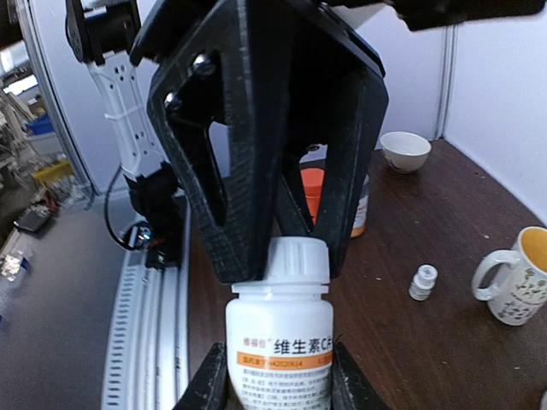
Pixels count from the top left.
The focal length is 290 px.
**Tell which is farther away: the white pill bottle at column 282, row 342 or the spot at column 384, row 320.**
Looks like the spot at column 384, row 320.

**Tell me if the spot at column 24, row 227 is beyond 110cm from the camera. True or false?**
false

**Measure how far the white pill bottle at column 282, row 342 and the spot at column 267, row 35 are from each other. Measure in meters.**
0.078m or so.

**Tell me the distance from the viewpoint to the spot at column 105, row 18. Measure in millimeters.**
Looks like 276mm.

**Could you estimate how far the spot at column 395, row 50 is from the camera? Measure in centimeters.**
Looks like 62.5cm.

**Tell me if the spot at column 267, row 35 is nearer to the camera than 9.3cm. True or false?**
true

